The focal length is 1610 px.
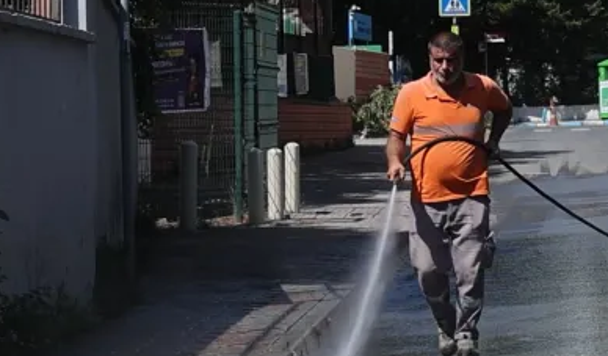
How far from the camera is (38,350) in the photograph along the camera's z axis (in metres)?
9.53

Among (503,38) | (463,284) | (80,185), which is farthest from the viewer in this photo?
(503,38)

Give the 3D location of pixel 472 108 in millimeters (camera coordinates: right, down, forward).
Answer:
(977, -400, 9346)

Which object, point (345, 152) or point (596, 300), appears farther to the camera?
point (345, 152)

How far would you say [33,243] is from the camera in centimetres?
993

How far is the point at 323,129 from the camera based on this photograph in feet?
118

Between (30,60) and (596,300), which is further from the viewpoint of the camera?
(596,300)

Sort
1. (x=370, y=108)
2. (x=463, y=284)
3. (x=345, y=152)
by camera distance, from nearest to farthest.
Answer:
1. (x=463, y=284)
2. (x=345, y=152)
3. (x=370, y=108)

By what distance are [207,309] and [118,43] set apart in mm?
3408

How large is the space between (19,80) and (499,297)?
439 centimetres

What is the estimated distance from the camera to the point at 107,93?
14.4 m

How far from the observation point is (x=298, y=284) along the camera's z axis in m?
13.2

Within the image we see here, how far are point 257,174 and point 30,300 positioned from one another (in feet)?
28.1

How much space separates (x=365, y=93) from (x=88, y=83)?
1426 inches

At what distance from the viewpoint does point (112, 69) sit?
14.6 m

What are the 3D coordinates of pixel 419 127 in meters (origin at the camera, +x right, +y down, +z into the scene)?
(0.67, -0.29, 9.41)

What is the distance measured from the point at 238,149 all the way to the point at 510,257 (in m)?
5.34

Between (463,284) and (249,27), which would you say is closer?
(463,284)

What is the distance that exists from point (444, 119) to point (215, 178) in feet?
33.7

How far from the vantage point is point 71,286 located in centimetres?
1091

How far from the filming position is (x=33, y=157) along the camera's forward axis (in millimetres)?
9942

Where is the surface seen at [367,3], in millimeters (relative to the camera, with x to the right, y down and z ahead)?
(2328, -6382, 59107)

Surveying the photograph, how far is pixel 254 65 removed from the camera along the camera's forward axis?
770 inches
